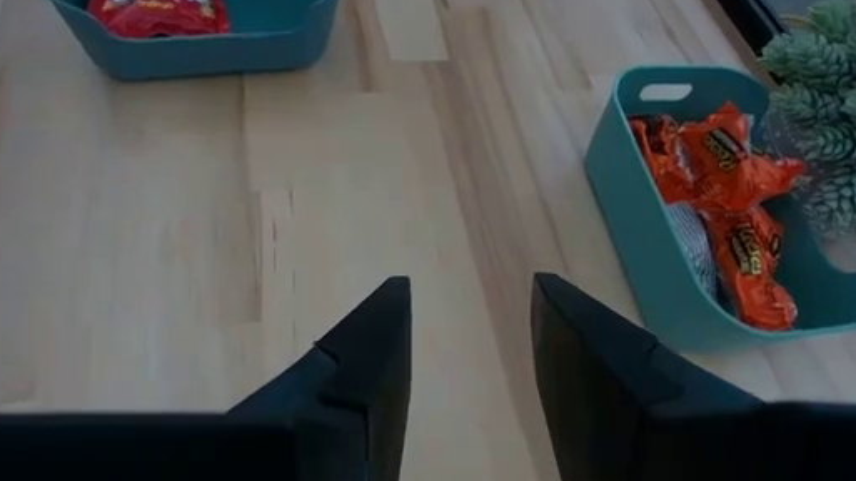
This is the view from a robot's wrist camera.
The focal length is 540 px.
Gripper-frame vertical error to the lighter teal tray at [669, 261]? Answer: 5.6 centimeters down
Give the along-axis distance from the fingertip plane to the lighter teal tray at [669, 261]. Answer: about 12.9 centimeters
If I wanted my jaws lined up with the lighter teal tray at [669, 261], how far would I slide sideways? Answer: 11.0 centimeters to the right
